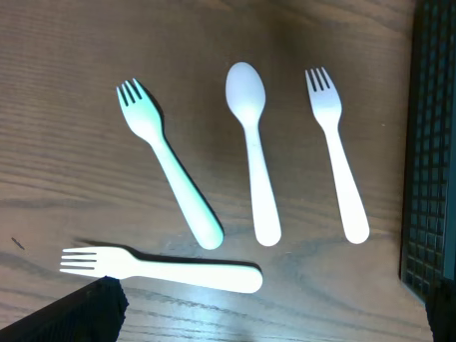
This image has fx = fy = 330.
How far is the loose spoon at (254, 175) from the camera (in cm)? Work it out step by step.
Physical size ≈ 16.1 cm
Edges: (241, 62), (263, 245)
Apparent size = √((263 - 241)² + (245 - 62)²) = 184 px
Depth = focal length × physical size / apparent size = 330 × 16.1 / 184 = 28.9 cm
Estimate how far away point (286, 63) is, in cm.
28.8
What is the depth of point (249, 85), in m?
0.277
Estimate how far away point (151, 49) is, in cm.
27.7
